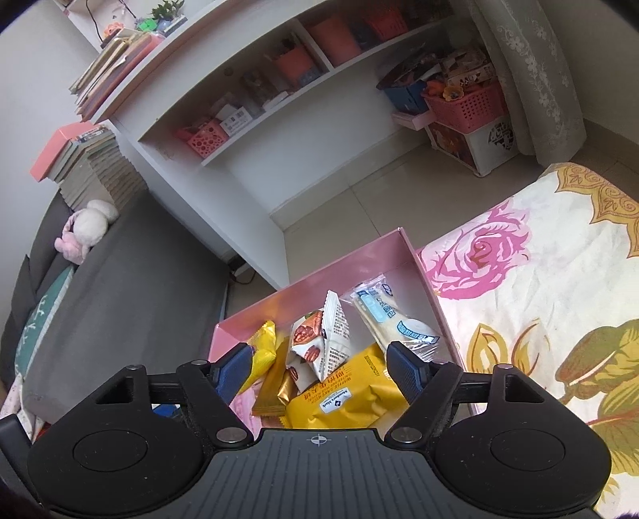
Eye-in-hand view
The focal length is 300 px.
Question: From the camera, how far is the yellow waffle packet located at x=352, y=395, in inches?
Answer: 7.4

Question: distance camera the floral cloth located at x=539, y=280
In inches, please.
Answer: 7.9

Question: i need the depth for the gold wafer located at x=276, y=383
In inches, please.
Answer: 10.2

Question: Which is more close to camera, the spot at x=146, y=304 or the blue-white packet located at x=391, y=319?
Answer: blue-white packet located at x=391, y=319

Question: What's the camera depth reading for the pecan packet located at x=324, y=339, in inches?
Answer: 9.2

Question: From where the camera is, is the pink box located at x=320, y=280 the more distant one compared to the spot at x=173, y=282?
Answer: no

